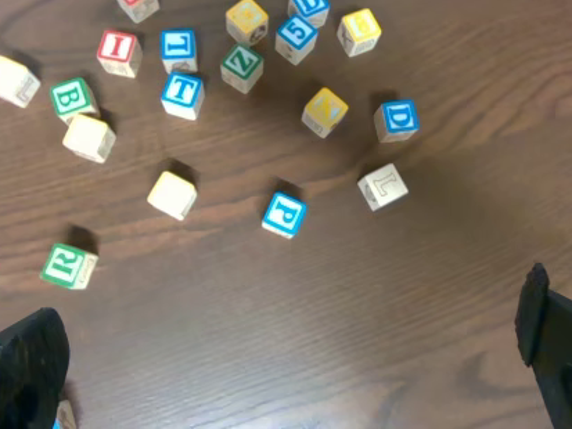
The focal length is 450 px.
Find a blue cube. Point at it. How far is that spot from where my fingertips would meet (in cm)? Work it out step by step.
Where the fingertips would meet: pixel (284, 342), depth ≈ 9.5 cm
Blue cube: pixel (283, 213), depth ≈ 38.8 cm
Ahead = object depth − fingertip depth = 38.8 − 9.5 = 29.3 cm
Right of the fingertips ≈ -0.1 cm
Down from the fingertips ≈ -0.4 cm
Distance = √(ahead² + right² + down²) = √(29.3² + (-0.1)² + (-0.4)²) = 29.3 cm
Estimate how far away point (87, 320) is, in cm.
38.3
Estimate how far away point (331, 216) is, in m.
0.423
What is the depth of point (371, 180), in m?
0.402
